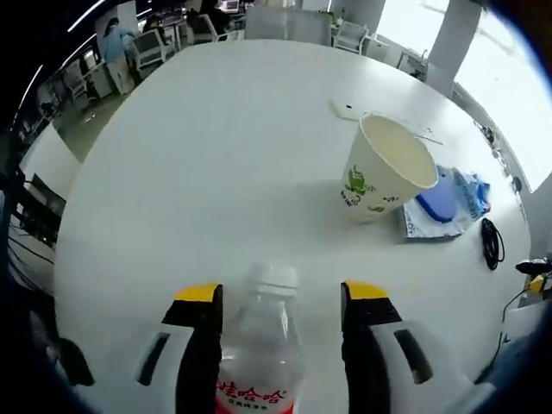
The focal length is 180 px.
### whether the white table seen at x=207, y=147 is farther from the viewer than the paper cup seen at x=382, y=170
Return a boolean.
True

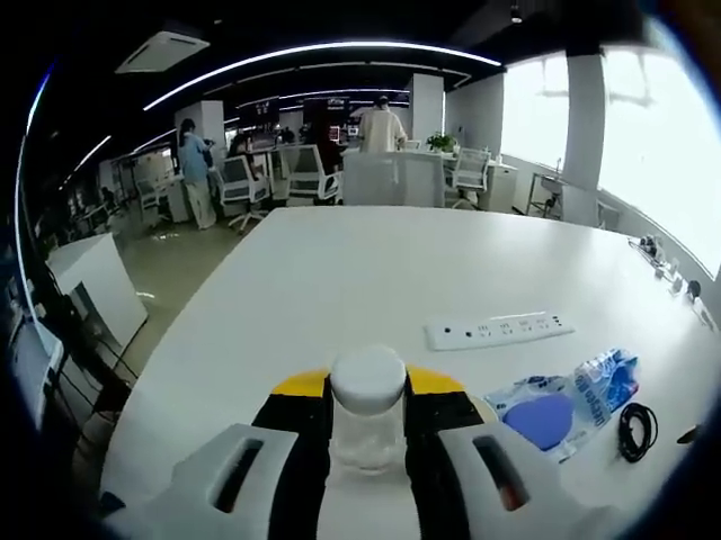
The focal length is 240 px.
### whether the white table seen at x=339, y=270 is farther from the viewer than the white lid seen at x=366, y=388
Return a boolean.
True

